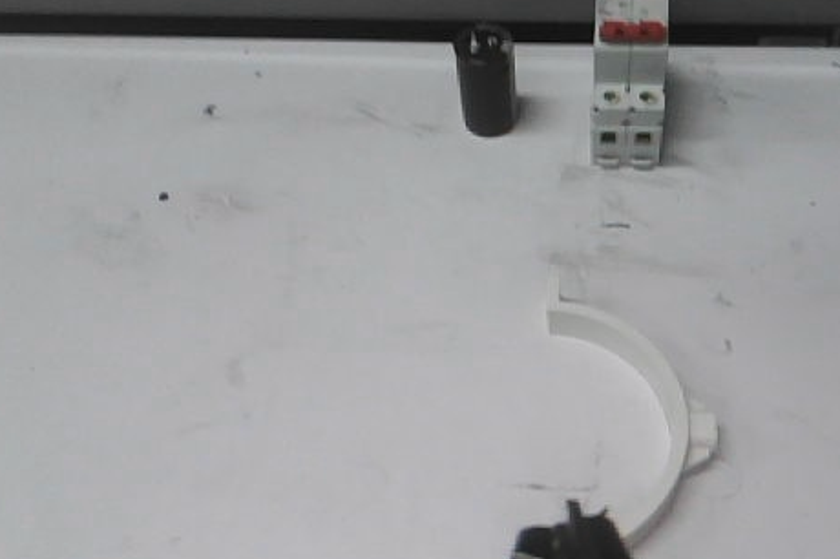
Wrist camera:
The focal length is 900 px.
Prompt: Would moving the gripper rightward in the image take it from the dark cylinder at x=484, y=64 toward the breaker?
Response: yes

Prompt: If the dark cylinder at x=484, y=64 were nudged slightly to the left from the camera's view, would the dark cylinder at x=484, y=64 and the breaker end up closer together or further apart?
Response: further apart

